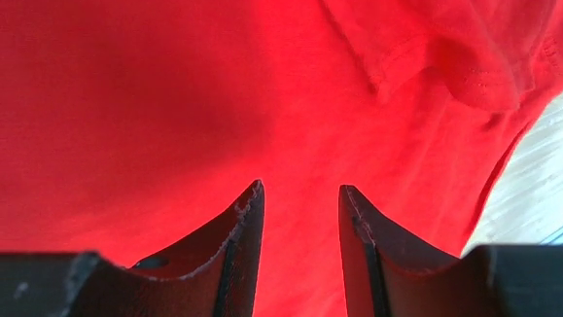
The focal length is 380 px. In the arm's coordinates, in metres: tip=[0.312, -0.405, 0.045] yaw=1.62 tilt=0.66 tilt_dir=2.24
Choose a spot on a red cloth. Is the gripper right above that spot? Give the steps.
Red cloth: at (193, 53)
Going straight down, the gripper lands at: (272, 160)
Gap right in the picture ~ -0.027 m
Gap up in the picture ~ 0.052 m
Picture right, in the arm's axes = (cos(yaw), sin(yaw)) = (cos(1.62), sin(1.62)) = (-0.049, 0.999)
Picture up, in the arm's axes = (-sin(yaw), cos(yaw)) = (-0.999, -0.049)
Move = gap right * picture right + gap up * picture up = -0.027 * (-0.049, 0.999) + 0.052 * (-0.999, -0.049) = (-0.051, -0.030) m
Target = tip + move = (0.312, -0.405) + (-0.051, -0.030) = (0.261, -0.435) m
Length of the move = sqrt((-0.051)**2 + (-0.030)**2) = 0.059 m
Lined up (within 0.02 m)? 0.059 >= 0.02, so no
